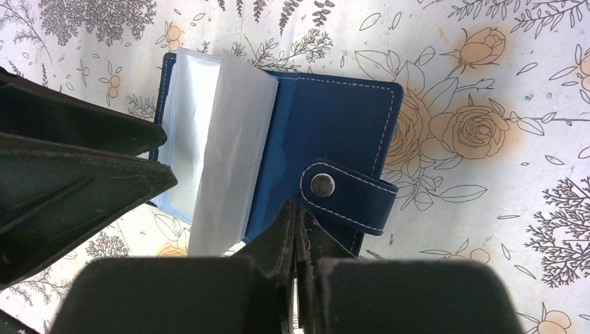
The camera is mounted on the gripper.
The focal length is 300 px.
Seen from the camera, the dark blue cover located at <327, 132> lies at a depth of 0.145 m.
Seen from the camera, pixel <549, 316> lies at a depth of 0.139 m.
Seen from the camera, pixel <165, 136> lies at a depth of 0.187 m.
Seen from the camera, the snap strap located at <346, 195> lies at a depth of 0.123 m.
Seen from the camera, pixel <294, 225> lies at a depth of 0.109 m.
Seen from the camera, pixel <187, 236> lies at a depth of 0.206 m.
